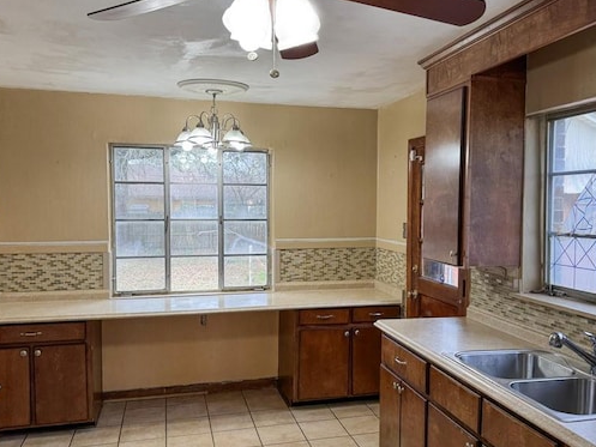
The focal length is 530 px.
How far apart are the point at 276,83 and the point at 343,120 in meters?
1.08

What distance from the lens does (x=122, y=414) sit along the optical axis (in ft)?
13.3

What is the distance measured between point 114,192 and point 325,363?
2.19 metres

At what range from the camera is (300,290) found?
15.2ft

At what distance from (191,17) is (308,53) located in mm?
733

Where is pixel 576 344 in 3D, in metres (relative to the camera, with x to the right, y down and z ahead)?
(1.17, 0.51, 2.18)

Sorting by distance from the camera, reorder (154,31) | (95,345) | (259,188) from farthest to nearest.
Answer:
(259,188) > (95,345) > (154,31)

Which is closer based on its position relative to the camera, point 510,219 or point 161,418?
point 510,219

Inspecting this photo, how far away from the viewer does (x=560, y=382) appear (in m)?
2.14

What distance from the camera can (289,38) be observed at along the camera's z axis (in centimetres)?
156

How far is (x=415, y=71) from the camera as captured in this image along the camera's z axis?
343 cm

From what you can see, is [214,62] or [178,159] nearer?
[214,62]

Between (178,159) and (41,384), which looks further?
(178,159)

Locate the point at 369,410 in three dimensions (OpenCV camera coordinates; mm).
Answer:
(562, 1457, 4081)

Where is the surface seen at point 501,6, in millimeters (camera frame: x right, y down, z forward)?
(902, -959, 2335)

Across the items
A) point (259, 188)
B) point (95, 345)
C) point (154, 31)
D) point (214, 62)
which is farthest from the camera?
point (259, 188)

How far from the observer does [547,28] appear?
223 centimetres

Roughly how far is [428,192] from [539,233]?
69 centimetres

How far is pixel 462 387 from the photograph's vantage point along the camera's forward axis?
85.9 inches

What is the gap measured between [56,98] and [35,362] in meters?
1.98

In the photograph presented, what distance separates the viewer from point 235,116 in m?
4.53

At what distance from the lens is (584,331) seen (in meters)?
2.28

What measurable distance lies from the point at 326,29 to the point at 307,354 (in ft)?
8.01
